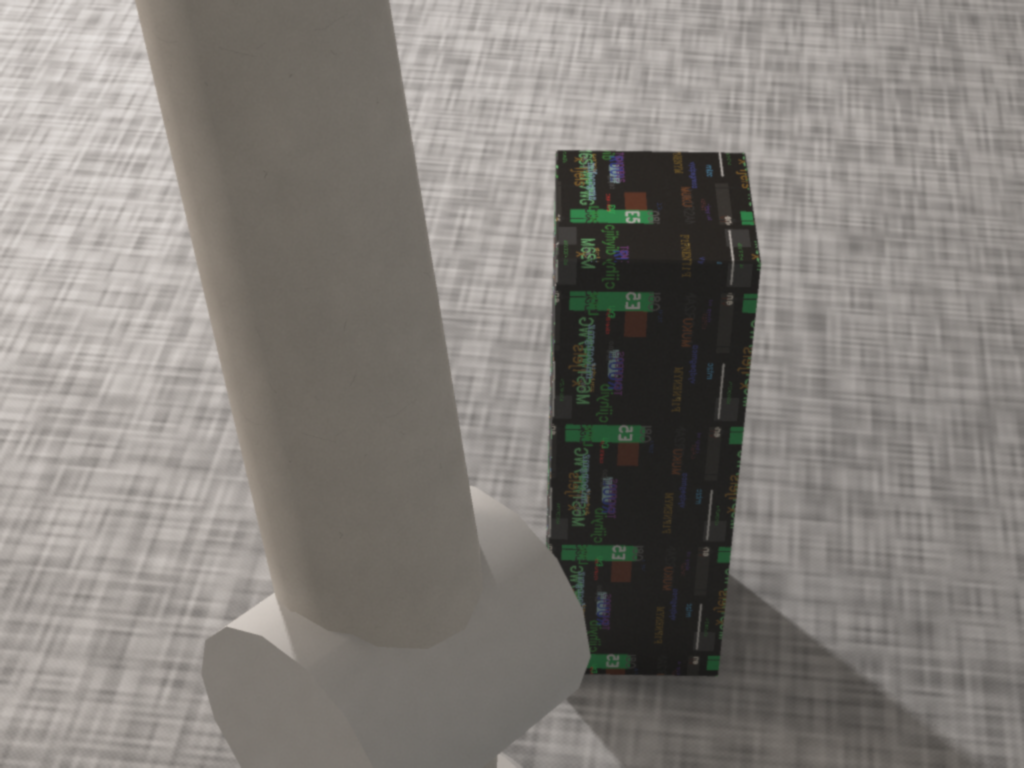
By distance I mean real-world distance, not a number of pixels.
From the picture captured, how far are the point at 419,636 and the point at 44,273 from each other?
50.5 centimetres

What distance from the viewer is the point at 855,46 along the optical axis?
1249 mm

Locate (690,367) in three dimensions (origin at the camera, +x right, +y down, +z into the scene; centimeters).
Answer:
(6.5, -0.6, 73.1)

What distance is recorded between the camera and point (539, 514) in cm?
91.2

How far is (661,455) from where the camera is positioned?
758mm

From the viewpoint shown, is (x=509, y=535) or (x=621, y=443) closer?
(x=509, y=535)

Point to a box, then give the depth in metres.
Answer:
(649, 397), 0.740 metres

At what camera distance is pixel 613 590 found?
31.61 inches

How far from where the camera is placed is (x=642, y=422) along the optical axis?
0.748 metres

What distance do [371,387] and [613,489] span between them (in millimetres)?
216

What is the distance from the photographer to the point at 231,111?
526mm

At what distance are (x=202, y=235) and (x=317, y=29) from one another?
7.4cm

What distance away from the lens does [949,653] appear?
2.775ft

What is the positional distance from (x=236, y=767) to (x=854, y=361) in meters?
0.385

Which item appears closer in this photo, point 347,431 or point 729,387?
point 347,431

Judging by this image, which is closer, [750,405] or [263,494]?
[263,494]

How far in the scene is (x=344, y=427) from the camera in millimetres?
577

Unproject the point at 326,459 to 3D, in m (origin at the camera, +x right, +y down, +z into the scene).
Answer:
(-0.054, 0.022, 0.582)
